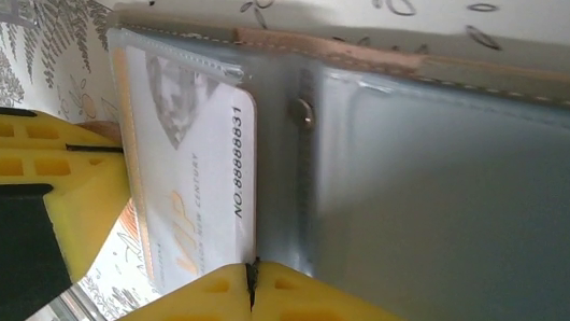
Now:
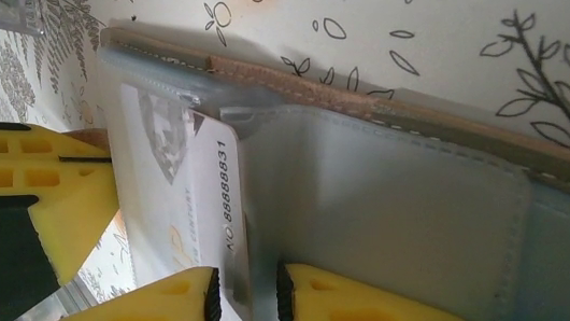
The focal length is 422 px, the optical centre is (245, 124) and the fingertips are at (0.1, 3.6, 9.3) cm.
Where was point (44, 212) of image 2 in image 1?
[59, 201]
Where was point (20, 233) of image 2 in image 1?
[33, 224]
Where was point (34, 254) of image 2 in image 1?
[47, 248]
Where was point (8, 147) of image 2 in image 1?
[14, 133]
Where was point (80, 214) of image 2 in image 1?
[93, 205]
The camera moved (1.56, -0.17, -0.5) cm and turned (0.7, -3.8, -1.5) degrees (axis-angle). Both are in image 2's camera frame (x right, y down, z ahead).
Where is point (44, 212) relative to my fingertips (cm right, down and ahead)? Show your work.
In image 1: (59, 201)
Lens distortion: small
With the camera's turn undone = (59, 201) rotated by (-0.7, 3.8, 1.5) degrees = (89, 200)
Disparity in x = 89 − 44 = 45 px
Pixels from centre = 89 − 245 = -156 px
Depth = (focal length × move right − pixels from centre × move ahead) ÷ disparity = (422 × 1.56 − (-156) × (-0.5)) ÷ 45 = (658.32 − 78) ÷ 45 = 580.32 ÷ 45 = 12.9 cm
Right of the camera = (x − centre x) × depth ÷ focal length = (44 − 245) × 12.9 ÷ 422 = -6.1 cm
Down from the camera = (y − centre y) × depth ÷ focal length = (212 − 124) × 12.9 ÷ 422 = 2.7 cm
From the fingertips = (right, down, depth) − fingertips = (-6.1, 2.7, 12.9) − (0.1, 3.6, 9.3) = (-6.2, -0.9, 3.6) cm
Between the fingers? no
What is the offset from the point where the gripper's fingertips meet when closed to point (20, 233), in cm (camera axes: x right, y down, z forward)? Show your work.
In image 1: (33, 224)
Lens distortion: small
With the camera's turn undone = (33, 224) rotated by (-0.7, 3.8, 1.5) degrees = (64, 221)
Disparity in x = 64 − 20 = 44 px
Pixels from centre = 64 − 245 = -181 px
Depth = (focal length × move right − pixels from centre × move ahead) ÷ disparity = (422 × 1.56 − (-181) × (-0.5)) ÷ 44 = (658.32 − 90.5) ÷ 44 = 567.82 ÷ 44 = 12.9 cm
Right of the camera = (x − centre x) × depth ÷ focal length = (20 − 245) × 12.9 ÷ 422 = -6.9 cm
Down from the camera = (y − centre y) × depth ÷ focal length = (233 − 124) × 12.9 ÷ 422 = 3.3 cm
From the fingertips = (right, down, depth) − fingertips = (-6.9, 3.3, 12.9) − (0.1, 3.6, 9.3) = (-7.0, -0.3, 3.6) cm
Between the fingers? no
